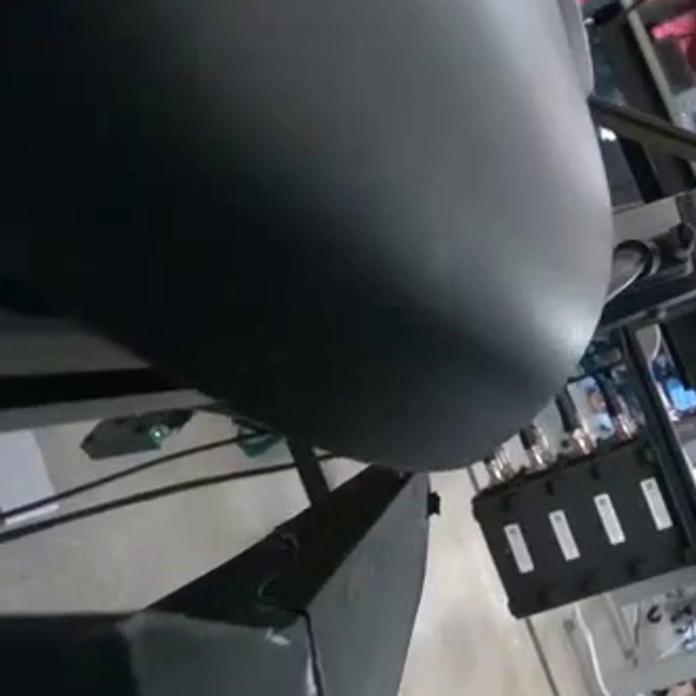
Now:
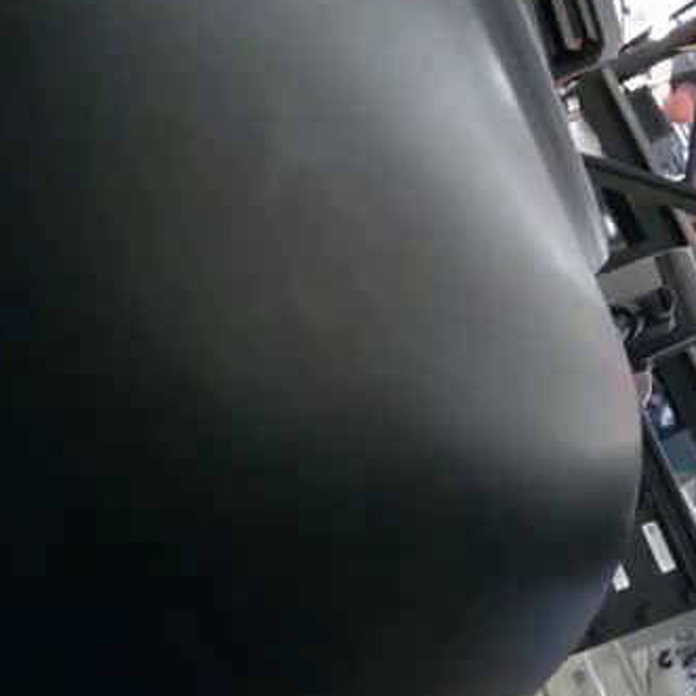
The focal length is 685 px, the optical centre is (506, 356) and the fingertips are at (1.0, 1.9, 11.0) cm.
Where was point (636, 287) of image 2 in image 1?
[653, 226]
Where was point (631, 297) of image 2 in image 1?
[648, 235]
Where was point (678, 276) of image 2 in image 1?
out of view
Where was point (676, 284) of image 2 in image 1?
out of view
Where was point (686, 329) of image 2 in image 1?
out of view
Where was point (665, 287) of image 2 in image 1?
[685, 223]
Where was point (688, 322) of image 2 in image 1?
out of view
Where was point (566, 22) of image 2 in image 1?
out of view
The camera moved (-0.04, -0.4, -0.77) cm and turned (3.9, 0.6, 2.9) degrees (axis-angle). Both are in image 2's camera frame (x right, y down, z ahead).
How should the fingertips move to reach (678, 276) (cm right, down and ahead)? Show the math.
In image 1: out of view, so can't triangulate
Depth ≈ 19.1 cm
Right of the camera = (x − centre x) × depth ÷ focal length = (678 − 506) × 19.1 ÷ 685 = 4.8 cm
Down from the camera = (y − centre y) × depth ÷ focal length = (276 − 356) × 19.1 ÷ 685 = -2.2 cm
From the fingertips = (right, down, depth) − fingertips = (4.8, -2.2, 19.1) − (1.0, 1.9, 11.0) = (3.8, -4.1, 8.1) cm
If I closed now, would that point be between the fingertips? no
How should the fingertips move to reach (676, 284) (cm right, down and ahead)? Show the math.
In image 1: out of view, so can't triangulate
Depth ≈ 19.1 cm
Right of the camera = (x − centre x) × depth ÷ focal length = (676 − 506) × 19.1 ÷ 685 = 4.7 cm
Down from the camera = (y − centre y) × depth ÷ focal length = (284 − 356) × 19.1 ÷ 685 = -2.0 cm
From the fingertips = (right, down, depth) − fingertips = (4.7, -2.0, 19.1) − (1.0, 1.9, 11.0) = (3.7, -3.9, 8.1) cm
If I closed now, would that point be between the fingertips? no
